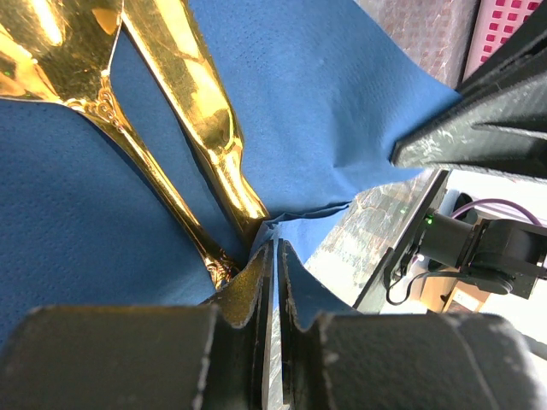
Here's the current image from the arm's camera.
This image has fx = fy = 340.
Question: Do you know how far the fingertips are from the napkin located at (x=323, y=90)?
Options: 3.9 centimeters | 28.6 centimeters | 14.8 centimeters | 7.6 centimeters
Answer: 7.6 centimeters

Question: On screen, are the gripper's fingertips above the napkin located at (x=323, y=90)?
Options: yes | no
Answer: no

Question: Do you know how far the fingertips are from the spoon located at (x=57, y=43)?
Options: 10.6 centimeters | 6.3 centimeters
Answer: 10.6 centimeters

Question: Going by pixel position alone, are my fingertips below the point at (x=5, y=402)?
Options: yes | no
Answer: no

